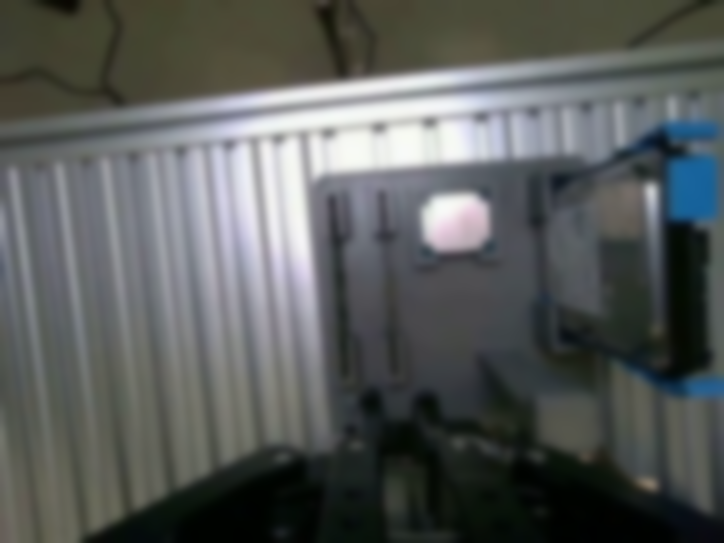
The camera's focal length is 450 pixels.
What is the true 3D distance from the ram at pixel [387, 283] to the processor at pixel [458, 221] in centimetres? About 6.9 cm
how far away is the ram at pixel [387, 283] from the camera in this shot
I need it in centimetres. About 33.6 cm
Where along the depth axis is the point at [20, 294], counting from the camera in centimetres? About 36.7 cm
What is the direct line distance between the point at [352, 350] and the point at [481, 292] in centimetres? About 10.6 cm
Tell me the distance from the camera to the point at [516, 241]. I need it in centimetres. About 33.3 cm
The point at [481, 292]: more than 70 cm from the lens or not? No
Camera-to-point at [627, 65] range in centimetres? About 32.9 cm
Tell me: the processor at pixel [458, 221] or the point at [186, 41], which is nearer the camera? The processor at pixel [458, 221]
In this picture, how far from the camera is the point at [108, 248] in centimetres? About 36.1 cm
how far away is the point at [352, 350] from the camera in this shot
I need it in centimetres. About 32.3 cm
